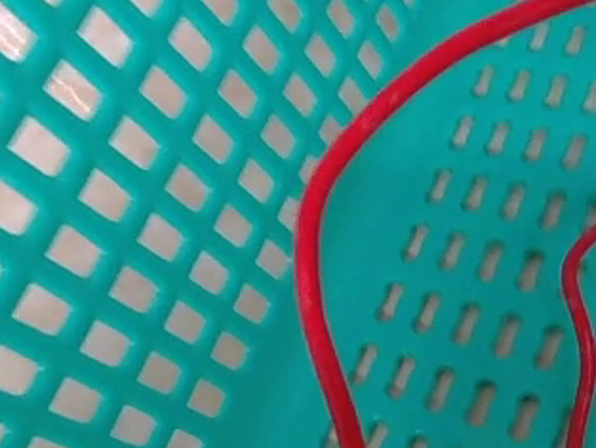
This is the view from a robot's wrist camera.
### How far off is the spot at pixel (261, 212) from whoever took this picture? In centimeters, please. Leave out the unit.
15.5

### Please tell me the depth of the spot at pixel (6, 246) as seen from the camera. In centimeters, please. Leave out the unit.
11.5

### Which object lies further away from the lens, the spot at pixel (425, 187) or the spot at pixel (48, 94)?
spot at pixel (425, 187)

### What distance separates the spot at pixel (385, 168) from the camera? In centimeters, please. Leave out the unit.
17.4

